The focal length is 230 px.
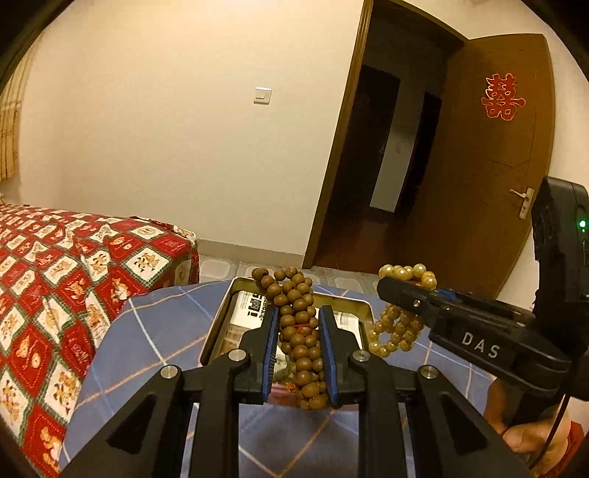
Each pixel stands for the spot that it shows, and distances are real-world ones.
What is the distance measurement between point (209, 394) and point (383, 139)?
3.242m

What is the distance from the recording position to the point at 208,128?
1.086 m

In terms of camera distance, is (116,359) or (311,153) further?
(311,153)

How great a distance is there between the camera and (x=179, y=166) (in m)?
1.173

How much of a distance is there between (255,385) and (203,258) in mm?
1523

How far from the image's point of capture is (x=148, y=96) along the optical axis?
0.912m

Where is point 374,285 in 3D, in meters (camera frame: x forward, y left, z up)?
(1.573, -0.568, -0.234)

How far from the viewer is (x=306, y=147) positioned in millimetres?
1191

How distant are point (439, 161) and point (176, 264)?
1688 millimetres

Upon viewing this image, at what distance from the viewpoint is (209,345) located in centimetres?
22.3

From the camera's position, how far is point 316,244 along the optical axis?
1524mm

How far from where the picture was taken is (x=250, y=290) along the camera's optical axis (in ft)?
1.053

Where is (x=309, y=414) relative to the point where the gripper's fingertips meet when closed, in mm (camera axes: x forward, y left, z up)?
(70, -14, -141)

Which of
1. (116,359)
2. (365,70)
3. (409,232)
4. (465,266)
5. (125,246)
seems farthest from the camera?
(365,70)

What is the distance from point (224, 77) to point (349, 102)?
28.73 inches

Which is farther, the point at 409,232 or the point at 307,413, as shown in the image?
the point at 409,232

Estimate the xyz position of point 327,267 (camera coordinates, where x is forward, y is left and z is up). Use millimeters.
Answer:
(1660, -225, -107)

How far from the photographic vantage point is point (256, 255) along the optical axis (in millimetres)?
1523

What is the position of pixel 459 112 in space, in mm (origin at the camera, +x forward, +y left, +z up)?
(1000, -1098, 949)

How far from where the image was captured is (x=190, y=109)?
1.010m

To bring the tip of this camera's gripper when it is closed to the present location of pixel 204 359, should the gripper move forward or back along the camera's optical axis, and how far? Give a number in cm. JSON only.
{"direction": "forward", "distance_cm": 7.0}

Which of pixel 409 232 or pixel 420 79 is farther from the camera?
pixel 420 79

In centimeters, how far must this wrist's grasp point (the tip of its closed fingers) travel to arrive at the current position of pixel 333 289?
27.9

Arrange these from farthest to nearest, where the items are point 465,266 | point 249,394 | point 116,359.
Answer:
point 465,266
point 116,359
point 249,394

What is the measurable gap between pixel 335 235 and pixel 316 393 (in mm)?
2153

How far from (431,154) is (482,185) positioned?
24.12 inches

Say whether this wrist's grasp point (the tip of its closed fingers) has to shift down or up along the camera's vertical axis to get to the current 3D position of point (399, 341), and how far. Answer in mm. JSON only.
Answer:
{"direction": "down", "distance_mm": 34}
